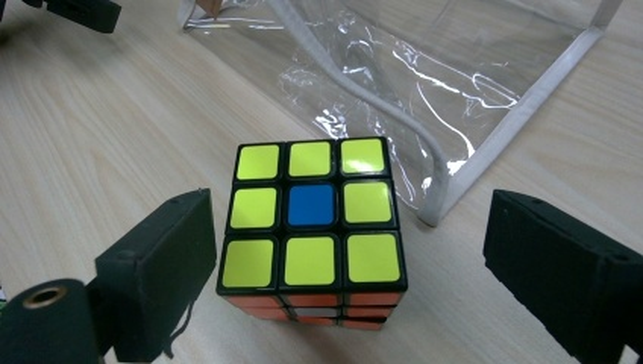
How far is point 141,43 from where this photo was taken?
0.263 m

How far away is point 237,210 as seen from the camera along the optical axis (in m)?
0.109

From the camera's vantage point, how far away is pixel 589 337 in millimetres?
64

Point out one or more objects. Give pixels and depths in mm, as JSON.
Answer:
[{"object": "cube", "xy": [313, 220], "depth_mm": 105}]

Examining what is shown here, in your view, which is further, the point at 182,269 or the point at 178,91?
the point at 178,91

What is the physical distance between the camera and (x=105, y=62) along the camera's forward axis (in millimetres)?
253

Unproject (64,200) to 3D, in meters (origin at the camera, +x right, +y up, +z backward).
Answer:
(-0.146, -0.011, -0.187)

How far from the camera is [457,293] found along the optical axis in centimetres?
14.4

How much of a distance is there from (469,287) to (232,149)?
0.145m

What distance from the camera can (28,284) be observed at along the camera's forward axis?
16.1 cm

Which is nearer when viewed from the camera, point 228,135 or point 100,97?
point 228,135

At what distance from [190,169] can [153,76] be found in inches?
3.79

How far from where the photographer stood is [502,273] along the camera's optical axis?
0.088m

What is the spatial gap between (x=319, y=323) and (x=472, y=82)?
173mm

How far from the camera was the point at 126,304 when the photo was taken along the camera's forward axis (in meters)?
0.060

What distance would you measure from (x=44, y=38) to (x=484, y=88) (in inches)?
13.78

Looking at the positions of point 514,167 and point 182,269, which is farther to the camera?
point 514,167

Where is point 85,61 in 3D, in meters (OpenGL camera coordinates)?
(-0.185, 0.095, -0.257)
